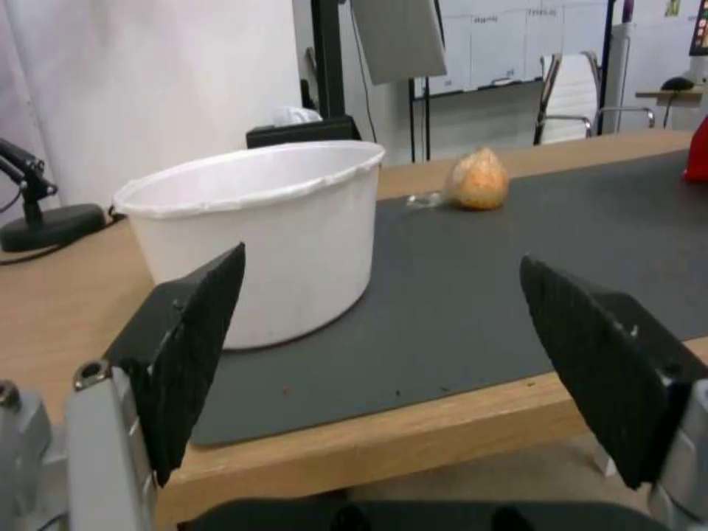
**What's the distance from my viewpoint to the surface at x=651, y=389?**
Close to 2.8 inches.

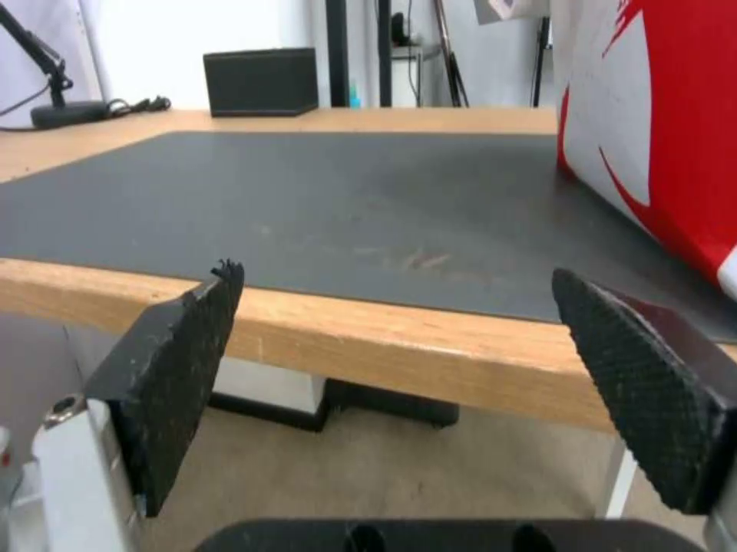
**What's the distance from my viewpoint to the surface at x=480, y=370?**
Close to 6.8 inches.

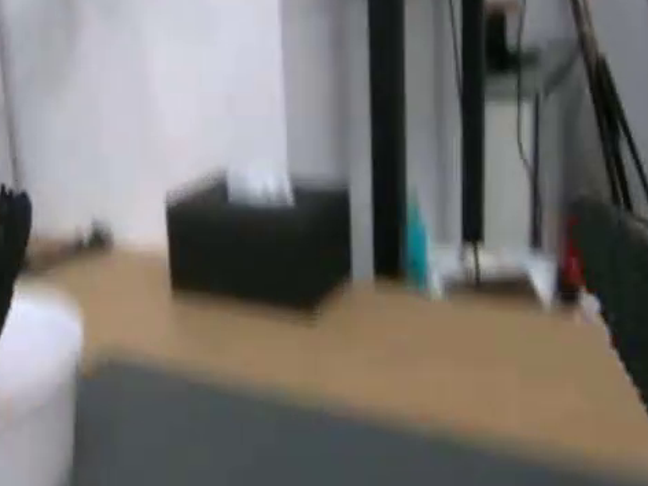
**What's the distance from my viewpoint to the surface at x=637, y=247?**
Close to 4.4 inches.

